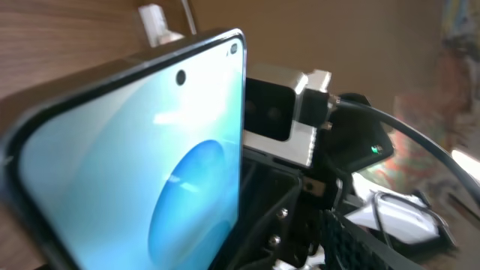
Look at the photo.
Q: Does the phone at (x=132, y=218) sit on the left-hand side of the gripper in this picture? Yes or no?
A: yes
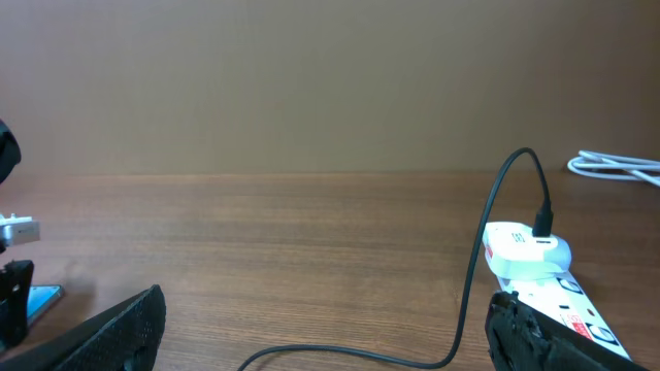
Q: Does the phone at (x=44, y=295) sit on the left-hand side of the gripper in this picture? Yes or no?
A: yes
